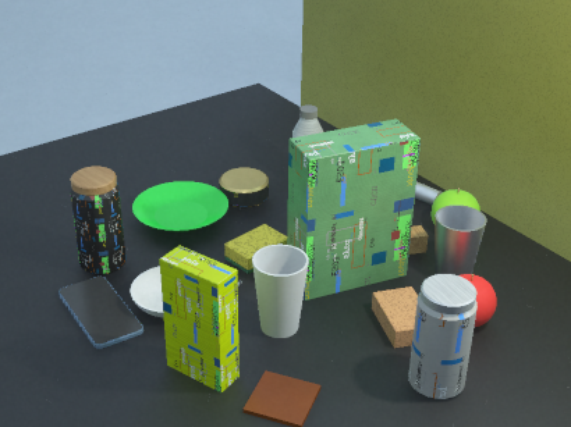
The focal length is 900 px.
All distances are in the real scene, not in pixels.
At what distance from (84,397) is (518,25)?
0.916m

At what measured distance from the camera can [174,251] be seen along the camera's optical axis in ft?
3.592

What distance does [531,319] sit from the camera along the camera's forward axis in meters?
1.265

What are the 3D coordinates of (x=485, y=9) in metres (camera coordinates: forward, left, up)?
(1.540, -0.340, 0.348)

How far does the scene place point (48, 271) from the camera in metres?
1.345

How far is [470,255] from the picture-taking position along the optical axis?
1.287 meters

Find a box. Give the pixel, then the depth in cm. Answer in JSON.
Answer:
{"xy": [201, 317], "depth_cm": 108.3}

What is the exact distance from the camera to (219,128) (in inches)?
69.53

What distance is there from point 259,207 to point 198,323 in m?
0.449

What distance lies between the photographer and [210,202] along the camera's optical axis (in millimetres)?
1505

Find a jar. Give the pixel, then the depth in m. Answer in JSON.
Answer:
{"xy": [98, 220], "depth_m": 1.283}

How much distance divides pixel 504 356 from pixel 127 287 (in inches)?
21.39

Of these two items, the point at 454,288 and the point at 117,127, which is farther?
the point at 117,127

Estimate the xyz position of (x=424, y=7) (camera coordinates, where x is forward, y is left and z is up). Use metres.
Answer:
(1.658, -0.254, 0.378)

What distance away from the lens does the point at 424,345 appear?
108.7 cm

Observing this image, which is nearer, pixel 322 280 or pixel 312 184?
pixel 312 184

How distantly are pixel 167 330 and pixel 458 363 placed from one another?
36.4 centimetres

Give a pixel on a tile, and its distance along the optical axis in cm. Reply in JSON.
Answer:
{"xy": [282, 399], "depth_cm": 111.0}

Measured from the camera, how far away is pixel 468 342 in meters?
1.086
